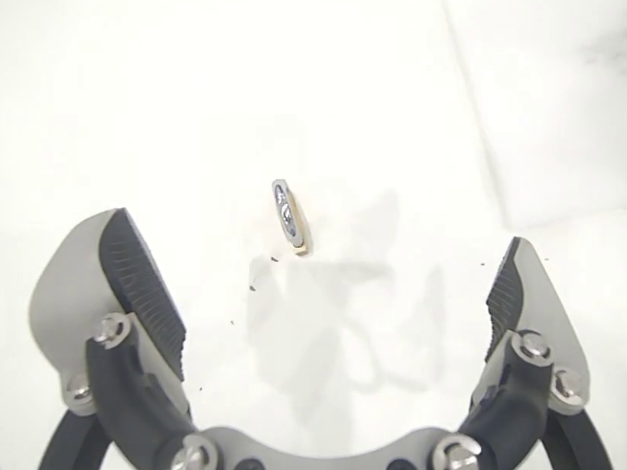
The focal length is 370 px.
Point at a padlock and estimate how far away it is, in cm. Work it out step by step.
Location: (288, 215)
Opposite edges: (278, 178), (304, 255)
Apparent span = sqrt((304 - 278)**2 + (255 - 178)**2) = 81 px
Actual span ~ 5.0 cm
Depth = focal length * actual span / apparent span = 370 * 5.0 / 81 = 22.8 cm
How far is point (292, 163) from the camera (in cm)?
25.7
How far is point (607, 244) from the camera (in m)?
0.25
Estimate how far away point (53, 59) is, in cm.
26.9
